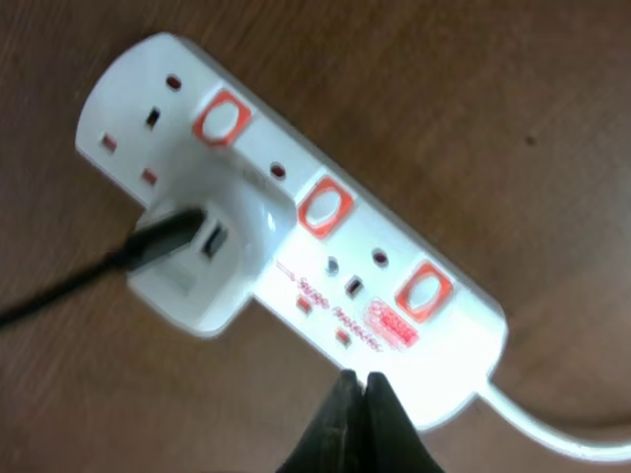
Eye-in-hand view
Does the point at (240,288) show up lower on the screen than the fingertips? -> no
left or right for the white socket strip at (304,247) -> left
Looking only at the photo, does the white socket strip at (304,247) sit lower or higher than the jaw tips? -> higher
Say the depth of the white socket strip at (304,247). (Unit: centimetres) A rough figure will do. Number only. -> 18
